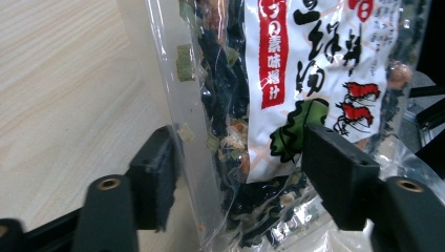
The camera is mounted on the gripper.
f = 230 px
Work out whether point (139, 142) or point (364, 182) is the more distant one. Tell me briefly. Point (139, 142), it's more distant.
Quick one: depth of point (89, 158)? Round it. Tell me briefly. The depth is 5in.
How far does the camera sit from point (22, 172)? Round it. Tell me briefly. Around 5in.
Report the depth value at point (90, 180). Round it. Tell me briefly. 5in.
